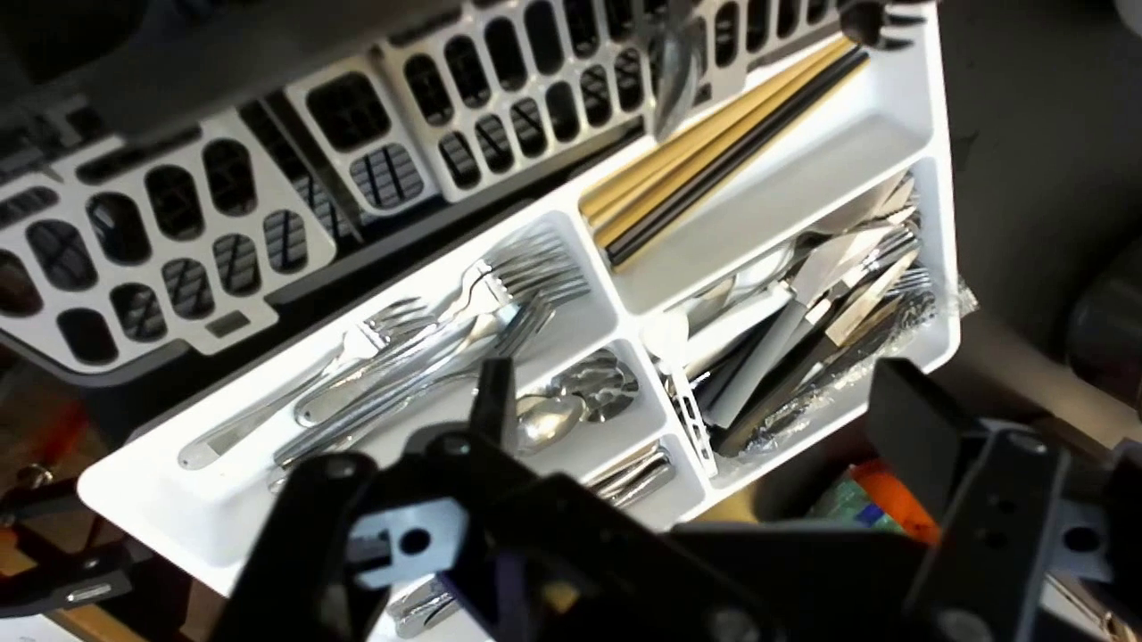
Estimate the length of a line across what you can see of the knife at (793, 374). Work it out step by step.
Actual size ~ 19.5 cm
Opposite edges: (716, 450), (917, 255)
Size in pixels = sqrt((917 - 716)**2 + (450 - 255)**2) = 280 px
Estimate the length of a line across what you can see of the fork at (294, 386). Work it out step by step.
Actual size ~ 16.3 cm
Opposite edges: (178, 462), (421, 305)
Size in pixels = sqrt((421 - 178)**2 + (462 - 305)**2) = 289 px
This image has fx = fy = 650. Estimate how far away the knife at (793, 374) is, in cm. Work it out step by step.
Distance from the camera = focal length * actual size / size in pixels = 650 * 19.5 / 280 = 45.3 cm
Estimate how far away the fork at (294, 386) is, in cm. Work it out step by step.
Distance from the camera = focal length * actual size / size in pixels = 650 * 16.3 / 289 = 36.7 cm
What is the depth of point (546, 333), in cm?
39.2
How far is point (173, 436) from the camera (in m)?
0.324
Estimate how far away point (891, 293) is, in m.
0.468
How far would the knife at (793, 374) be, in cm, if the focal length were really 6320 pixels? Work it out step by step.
Distance from the camera = focal length * actual size / size in pixels = 6320 * 19.5 / 280 = 440.1 cm
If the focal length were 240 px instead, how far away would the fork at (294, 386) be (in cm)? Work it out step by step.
Distance from the camera = focal length * actual size / size in pixels = 240 * 16.3 / 289 = 13.5 cm
